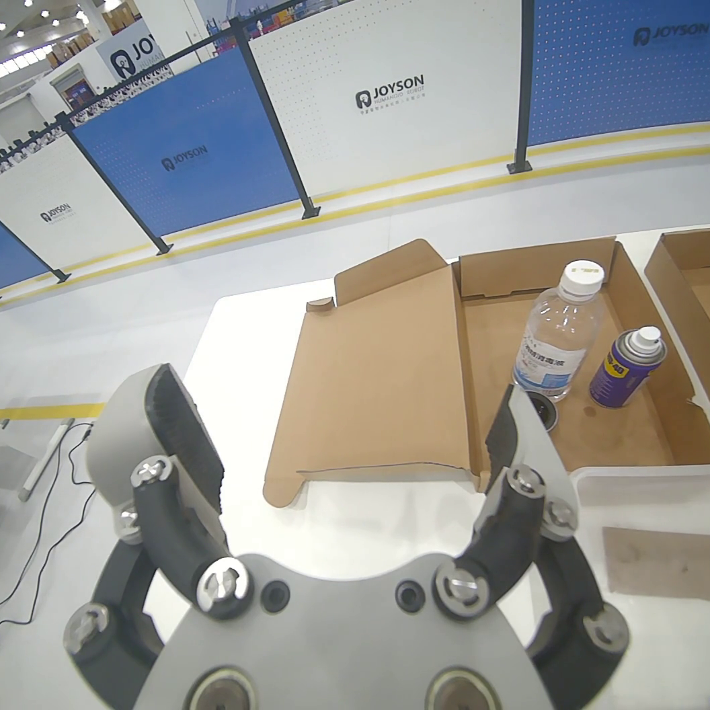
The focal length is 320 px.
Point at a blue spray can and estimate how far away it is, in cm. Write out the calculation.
Location: (625, 368)
Edge pixels: (610, 351), (645, 381)
Size in the image = √((645 - 610)² + (381 - 351)²) = 46 px
Real size ≈ 4.4 cm
Depth = focal length × real size / size in the image = 320 × 4.4 / 46 = 30.6 cm
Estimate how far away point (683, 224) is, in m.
1.423
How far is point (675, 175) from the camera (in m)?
1.620
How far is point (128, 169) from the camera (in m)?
2.377
